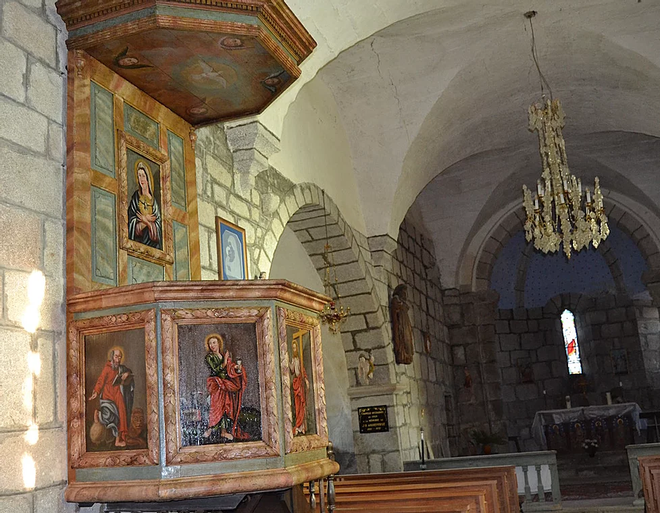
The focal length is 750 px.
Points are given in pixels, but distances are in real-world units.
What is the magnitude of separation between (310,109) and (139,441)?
15.9 ft

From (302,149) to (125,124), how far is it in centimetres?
318

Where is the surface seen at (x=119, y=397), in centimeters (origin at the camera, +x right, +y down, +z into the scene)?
(-81, 54, 287)

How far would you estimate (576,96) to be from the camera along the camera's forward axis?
866 centimetres

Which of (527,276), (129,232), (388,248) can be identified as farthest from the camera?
(527,276)

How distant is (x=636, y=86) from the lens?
25.6 ft

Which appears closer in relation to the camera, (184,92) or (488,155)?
(184,92)

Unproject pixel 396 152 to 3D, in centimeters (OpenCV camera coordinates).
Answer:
(70, -110, 794)

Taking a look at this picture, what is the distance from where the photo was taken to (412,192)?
8.71m

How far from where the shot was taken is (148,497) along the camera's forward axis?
2.67 metres

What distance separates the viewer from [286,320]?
3037mm

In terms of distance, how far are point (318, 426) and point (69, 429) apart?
40.0 inches

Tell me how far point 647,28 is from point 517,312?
820 centimetres

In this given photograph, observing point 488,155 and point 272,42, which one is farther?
point 488,155

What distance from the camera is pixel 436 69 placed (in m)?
7.43

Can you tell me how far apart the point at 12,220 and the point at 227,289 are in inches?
34.7

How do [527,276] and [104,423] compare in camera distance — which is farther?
[527,276]

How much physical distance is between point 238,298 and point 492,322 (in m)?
10.2

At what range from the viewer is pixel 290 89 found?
518 centimetres

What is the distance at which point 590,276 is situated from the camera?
14.5 metres

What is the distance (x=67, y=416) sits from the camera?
299cm

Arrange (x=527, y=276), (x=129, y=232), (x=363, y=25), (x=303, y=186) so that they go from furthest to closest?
1. (x=527, y=276)
2. (x=303, y=186)
3. (x=363, y=25)
4. (x=129, y=232)

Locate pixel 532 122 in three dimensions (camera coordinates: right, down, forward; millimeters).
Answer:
(1986, -1314, 7363)
